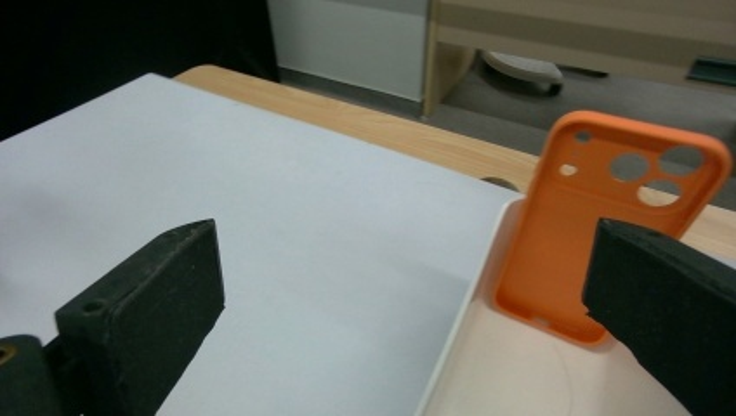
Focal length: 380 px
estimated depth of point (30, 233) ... 35.0 centimeters
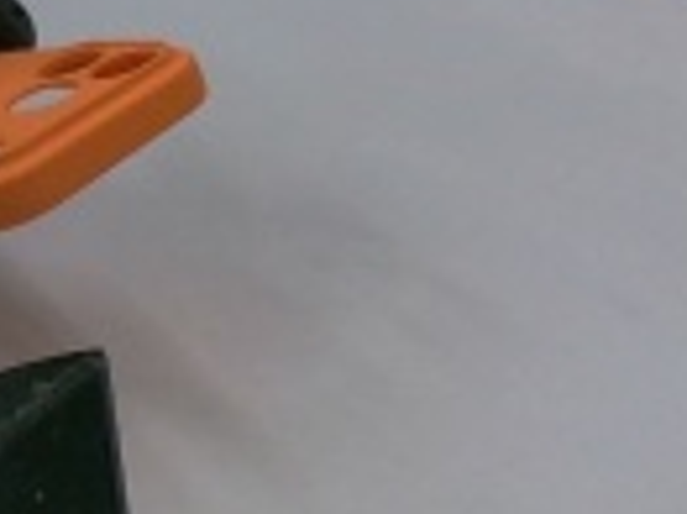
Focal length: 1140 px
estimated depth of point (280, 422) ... 31.9 centimeters
